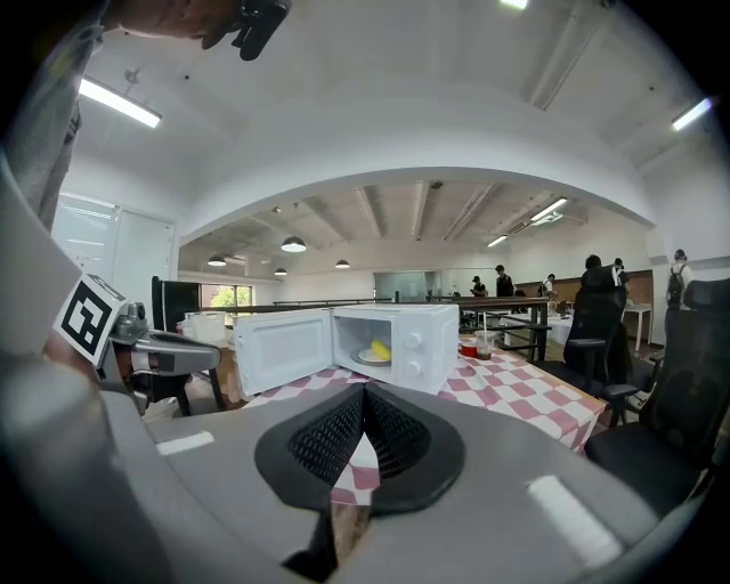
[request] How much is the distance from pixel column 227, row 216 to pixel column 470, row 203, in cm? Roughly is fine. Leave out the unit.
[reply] 491
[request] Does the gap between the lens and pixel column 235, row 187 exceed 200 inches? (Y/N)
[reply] N
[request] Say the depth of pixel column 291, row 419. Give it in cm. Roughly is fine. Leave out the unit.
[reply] 6
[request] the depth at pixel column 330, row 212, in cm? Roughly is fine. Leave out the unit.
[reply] 423
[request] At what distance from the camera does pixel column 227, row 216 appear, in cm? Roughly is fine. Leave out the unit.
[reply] 174
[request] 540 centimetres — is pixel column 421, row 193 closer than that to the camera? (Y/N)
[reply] Y
